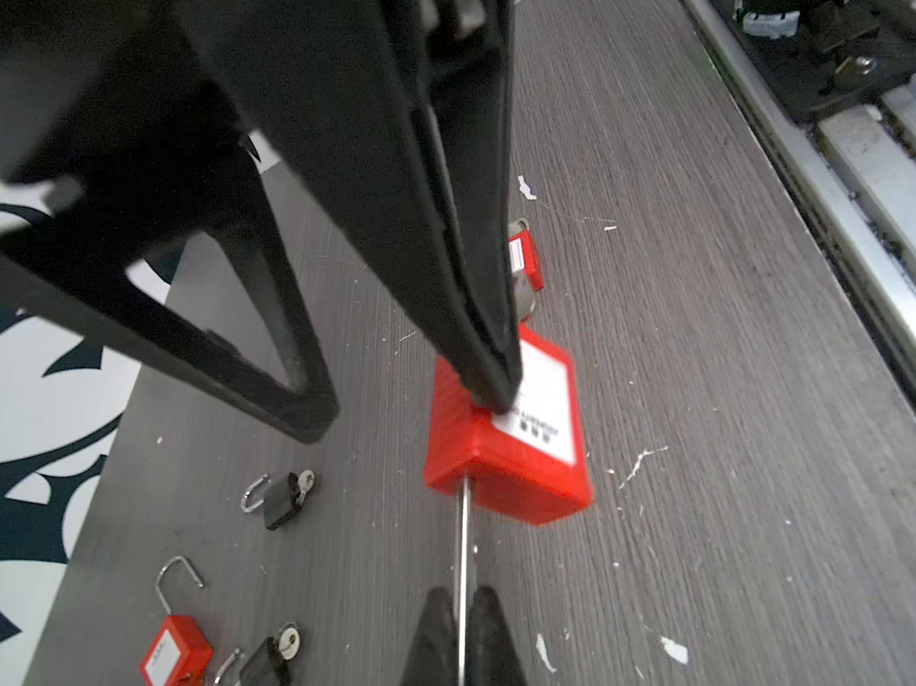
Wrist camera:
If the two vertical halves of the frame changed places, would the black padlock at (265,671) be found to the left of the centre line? No
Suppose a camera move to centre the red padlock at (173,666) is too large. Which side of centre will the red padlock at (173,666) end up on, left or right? Right
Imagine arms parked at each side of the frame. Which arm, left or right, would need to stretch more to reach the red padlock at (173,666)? Right
